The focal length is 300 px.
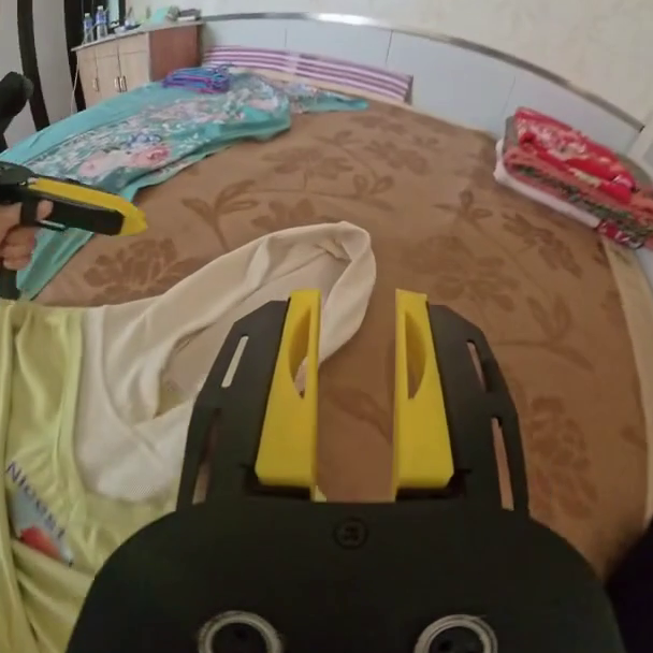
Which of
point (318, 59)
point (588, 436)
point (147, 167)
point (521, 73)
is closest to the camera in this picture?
point (588, 436)

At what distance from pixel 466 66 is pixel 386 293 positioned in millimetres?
1332

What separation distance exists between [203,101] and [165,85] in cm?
56.0

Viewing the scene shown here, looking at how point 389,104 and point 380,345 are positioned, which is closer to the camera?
point 380,345

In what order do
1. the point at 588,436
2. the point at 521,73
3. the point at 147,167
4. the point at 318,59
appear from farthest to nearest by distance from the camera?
the point at 318,59, the point at 521,73, the point at 147,167, the point at 588,436

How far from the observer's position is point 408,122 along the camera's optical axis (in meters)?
1.02

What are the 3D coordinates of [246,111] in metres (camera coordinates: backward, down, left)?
(-0.880, -0.746, 0.297)

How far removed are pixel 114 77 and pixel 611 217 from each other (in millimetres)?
2847

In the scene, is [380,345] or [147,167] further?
[147,167]

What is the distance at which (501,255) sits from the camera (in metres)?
0.53

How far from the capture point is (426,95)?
112.8 centimetres

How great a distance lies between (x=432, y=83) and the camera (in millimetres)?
1078

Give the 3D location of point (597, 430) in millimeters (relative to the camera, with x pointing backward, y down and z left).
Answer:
(-319, 164, -390)

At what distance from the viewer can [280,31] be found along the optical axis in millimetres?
1189

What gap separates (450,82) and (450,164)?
0.70 metres

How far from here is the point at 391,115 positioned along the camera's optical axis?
1064 millimetres

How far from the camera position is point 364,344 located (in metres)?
0.39

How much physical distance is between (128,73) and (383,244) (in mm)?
2189

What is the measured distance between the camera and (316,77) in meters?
1.29

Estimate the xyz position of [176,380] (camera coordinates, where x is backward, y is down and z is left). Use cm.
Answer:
(-32.9, 6.5, 17.4)

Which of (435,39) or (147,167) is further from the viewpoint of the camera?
(435,39)

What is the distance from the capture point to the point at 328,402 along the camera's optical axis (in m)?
0.34

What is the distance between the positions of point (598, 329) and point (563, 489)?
33.9 centimetres
